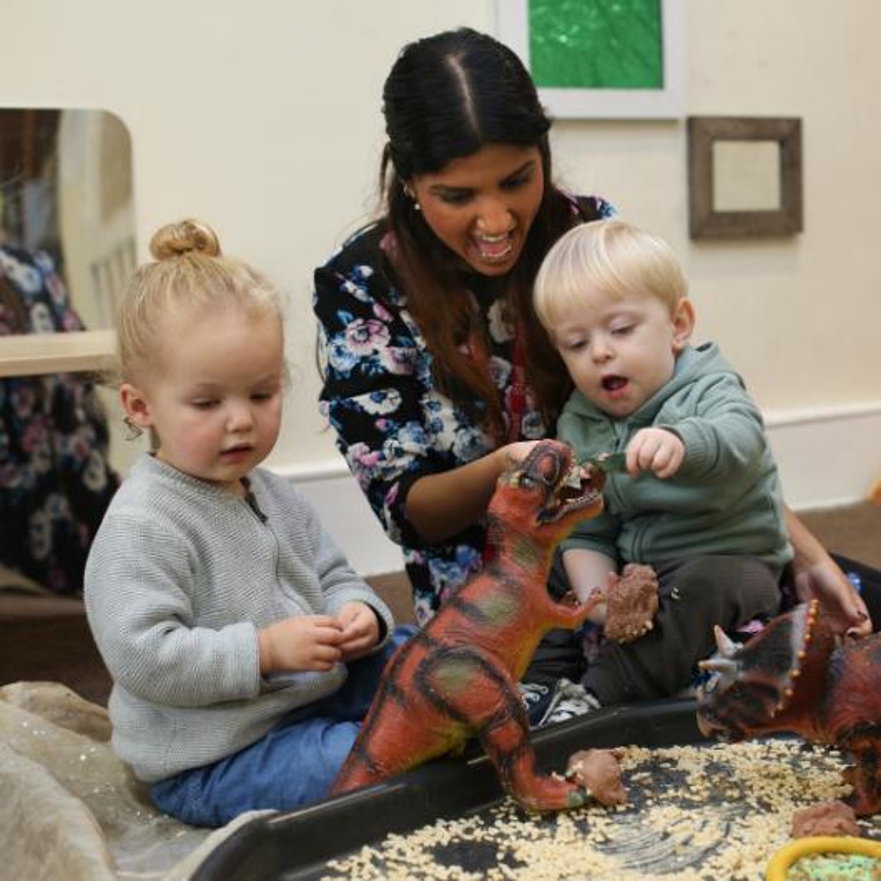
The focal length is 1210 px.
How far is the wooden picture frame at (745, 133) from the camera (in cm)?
272.9
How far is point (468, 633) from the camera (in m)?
0.941
